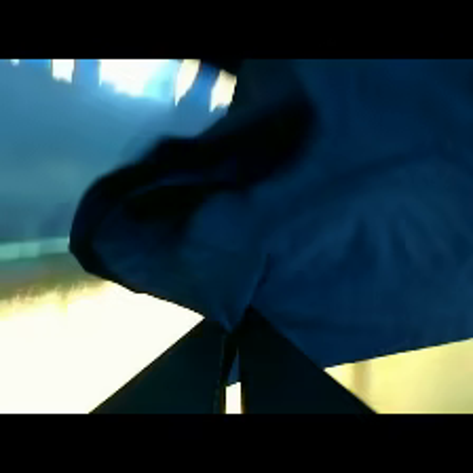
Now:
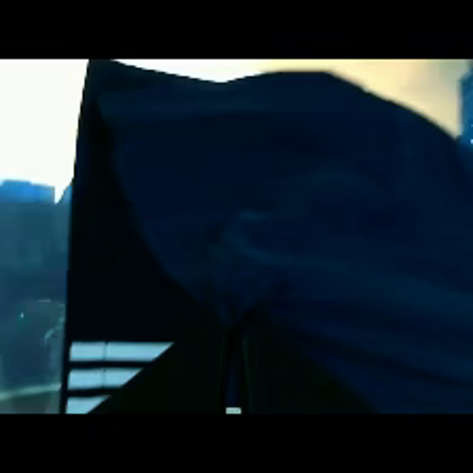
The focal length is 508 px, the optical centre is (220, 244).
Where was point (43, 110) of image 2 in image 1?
out of view
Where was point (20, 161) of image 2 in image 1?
out of view
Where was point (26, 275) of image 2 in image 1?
out of view
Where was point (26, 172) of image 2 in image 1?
out of view
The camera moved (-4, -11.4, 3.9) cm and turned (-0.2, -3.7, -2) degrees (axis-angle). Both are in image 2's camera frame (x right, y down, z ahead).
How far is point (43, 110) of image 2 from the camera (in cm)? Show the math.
Same point in image 1: out of view, so can't triangulate
Depth by eye ≈ 29.0 cm
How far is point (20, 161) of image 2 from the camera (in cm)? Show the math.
Same point in image 1: out of view, so can't triangulate
Depth by eye ≈ 28.7 cm
